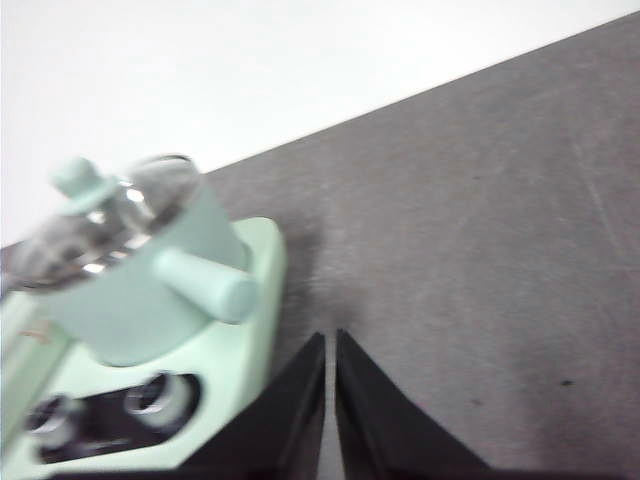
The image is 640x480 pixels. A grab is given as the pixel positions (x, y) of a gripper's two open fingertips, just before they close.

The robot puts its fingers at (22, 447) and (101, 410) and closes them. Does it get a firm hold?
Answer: Yes

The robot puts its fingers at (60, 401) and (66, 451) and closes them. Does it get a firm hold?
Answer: No

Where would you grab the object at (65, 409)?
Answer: [[27, 437], [99, 411]]

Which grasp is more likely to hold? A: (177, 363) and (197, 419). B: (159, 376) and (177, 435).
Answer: B

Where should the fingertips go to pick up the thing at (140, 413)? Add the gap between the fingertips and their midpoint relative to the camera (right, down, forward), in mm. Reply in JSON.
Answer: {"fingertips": [[130, 442], [203, 368]], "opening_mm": 58, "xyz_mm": [-101, 104, 286]}

